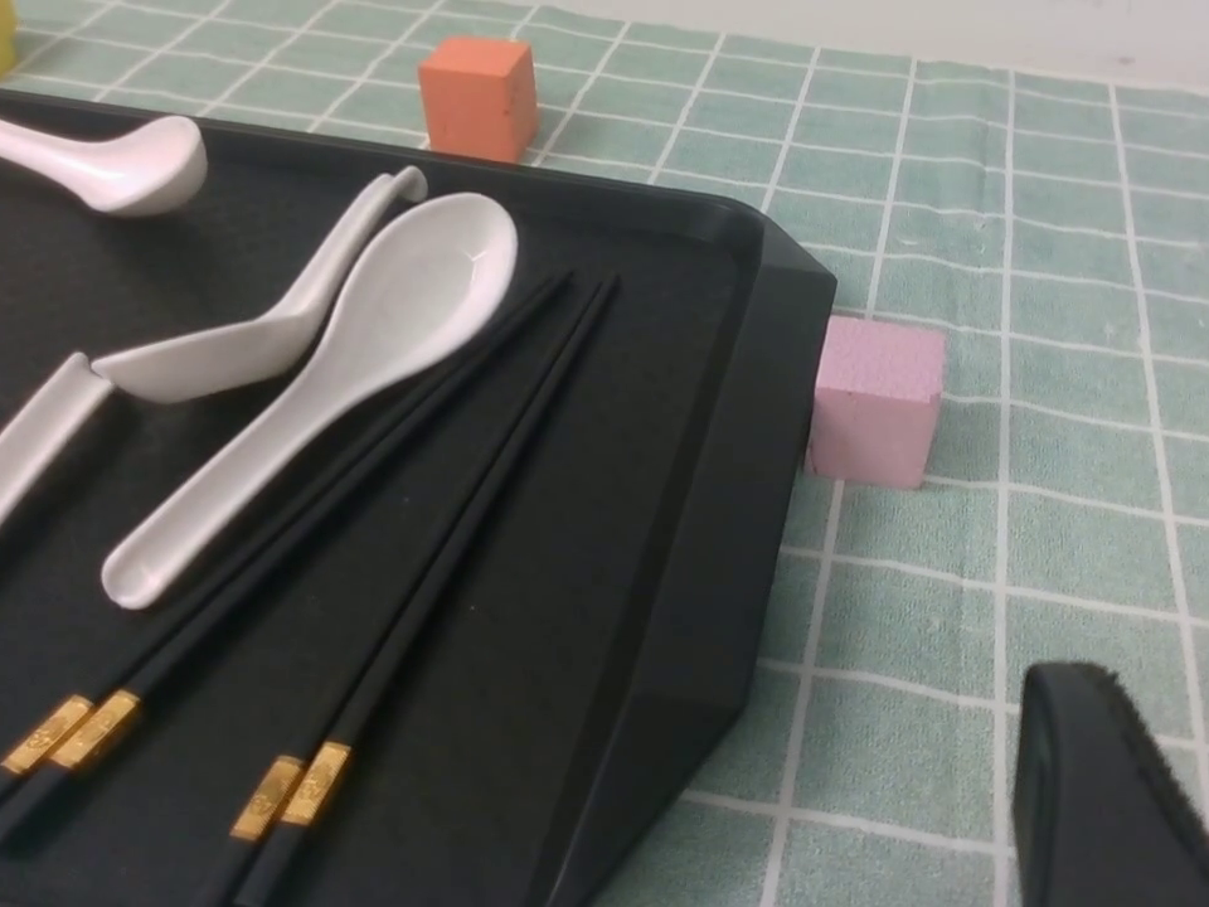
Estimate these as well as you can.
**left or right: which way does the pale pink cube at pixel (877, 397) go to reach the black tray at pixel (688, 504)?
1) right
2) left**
2) left

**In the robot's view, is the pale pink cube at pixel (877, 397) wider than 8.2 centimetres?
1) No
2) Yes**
1) No

